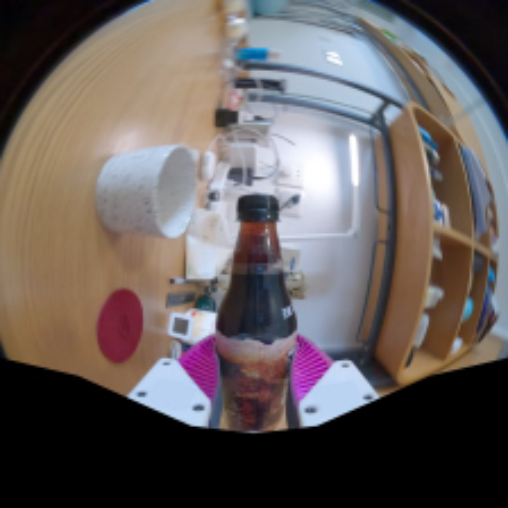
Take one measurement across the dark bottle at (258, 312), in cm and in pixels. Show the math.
Physical size ≈ 4.2 cm
Opposite edges: (218, 312), (293, 312)
Apparent size = 293 − 218 = 75 px
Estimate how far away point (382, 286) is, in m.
0.473
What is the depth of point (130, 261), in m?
0.187
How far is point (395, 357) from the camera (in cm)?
35.5
